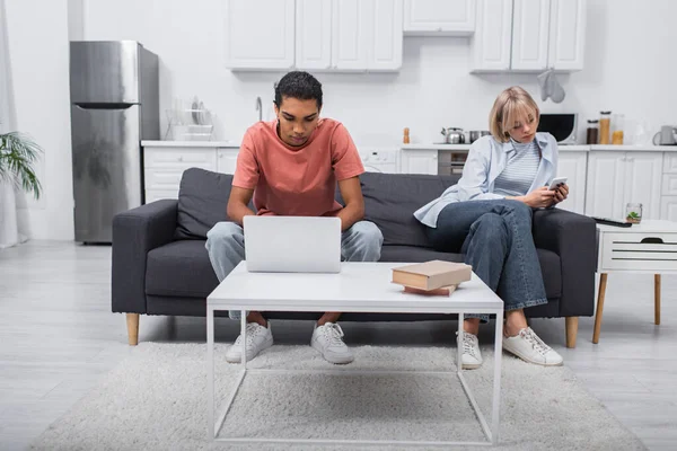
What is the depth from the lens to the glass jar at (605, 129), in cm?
500.0
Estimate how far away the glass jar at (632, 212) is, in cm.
250.8
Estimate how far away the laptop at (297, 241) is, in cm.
171.8
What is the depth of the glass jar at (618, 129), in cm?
517.2
